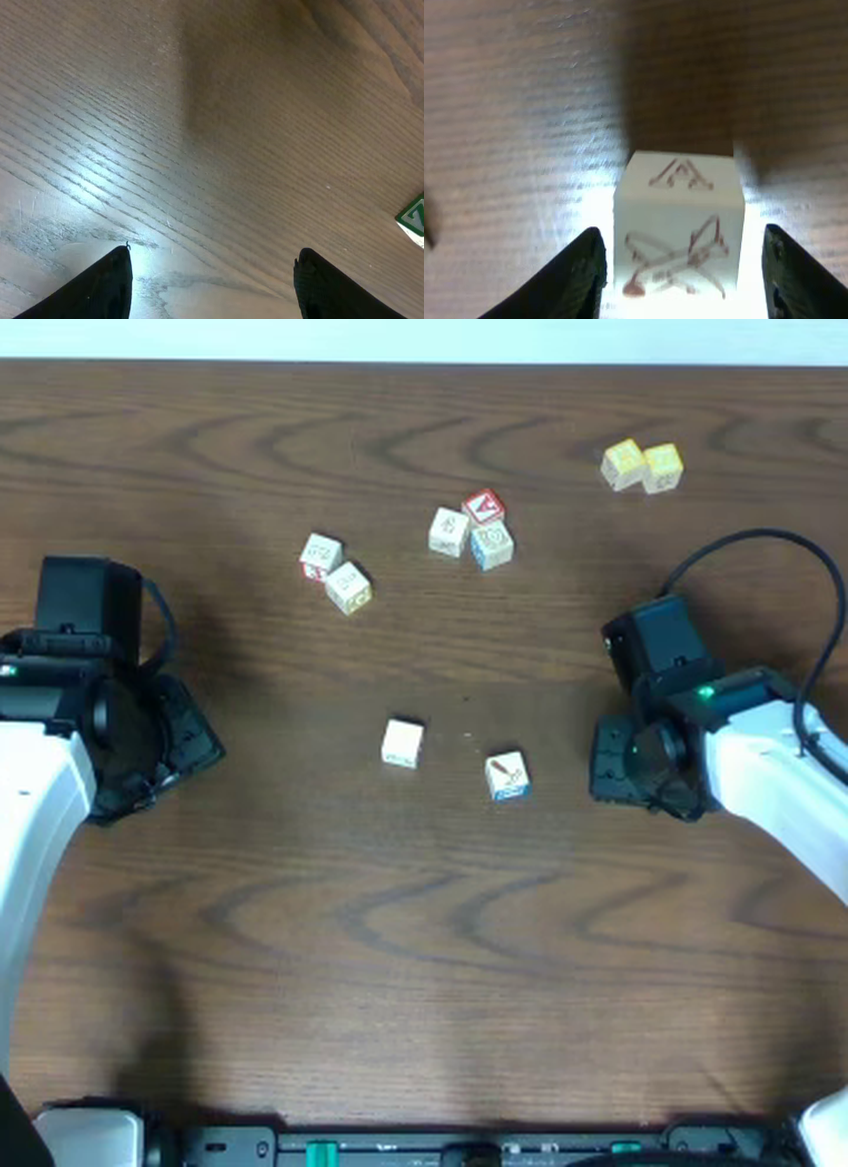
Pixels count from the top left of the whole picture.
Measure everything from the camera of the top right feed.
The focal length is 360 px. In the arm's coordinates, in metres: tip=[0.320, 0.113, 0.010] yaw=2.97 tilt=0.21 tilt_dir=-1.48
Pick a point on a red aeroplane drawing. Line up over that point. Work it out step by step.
Red aeroplane drawing: pixel (680, 243)
Where the gripper would land: (675, 257)
Gap right in the picture ≈ 0.001 m
Gap up in the picture ≈ 0.009 m
Picture right, in the arm's axes = (cos(yaw), sin(yaw)) = (cos(2.97), sin(2.97)) = (-0.985, 0.171)
Picture up, in the arm's axes = (-sin(yaw), cos(yaw)) = (-0.171, -0.985)
Move = gap right × picture right + gap up × picture up = 0.001 × (-0.985, 0.171) + 0.009 × (-0.171, -0.985) = (-0.003, -0.009) m
New position = tip + move = (0.320, 0.113) + (-0.003, -0.009) = (0.317, 0.104) m
Distance to move = √((-0.003)² + (-0.009)²) = 0.009 m
Lined up before the move (within 0.02 m)? 0.009 < 0.02, so yes
